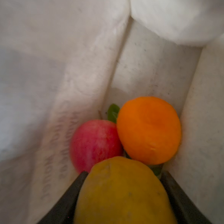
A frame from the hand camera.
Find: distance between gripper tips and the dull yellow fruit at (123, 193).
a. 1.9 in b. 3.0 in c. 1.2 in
c.
